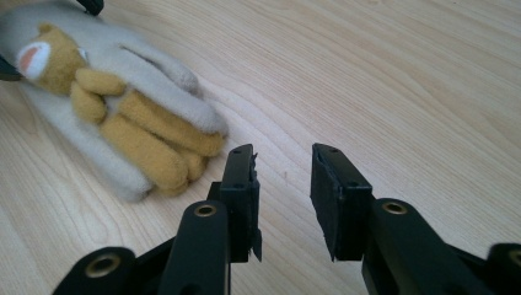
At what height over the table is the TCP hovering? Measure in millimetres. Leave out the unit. 62
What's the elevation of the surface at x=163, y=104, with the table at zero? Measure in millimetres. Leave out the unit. 33
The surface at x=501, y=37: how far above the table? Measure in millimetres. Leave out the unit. 0
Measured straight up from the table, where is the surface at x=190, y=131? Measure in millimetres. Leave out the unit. 20
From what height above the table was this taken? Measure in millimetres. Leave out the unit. 164
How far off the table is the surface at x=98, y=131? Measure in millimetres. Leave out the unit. 21
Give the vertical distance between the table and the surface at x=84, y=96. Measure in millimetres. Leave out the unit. 38
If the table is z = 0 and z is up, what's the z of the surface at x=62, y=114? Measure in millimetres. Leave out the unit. 22
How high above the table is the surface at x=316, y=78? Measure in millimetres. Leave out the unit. 0
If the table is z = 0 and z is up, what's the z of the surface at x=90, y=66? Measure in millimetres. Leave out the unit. 41
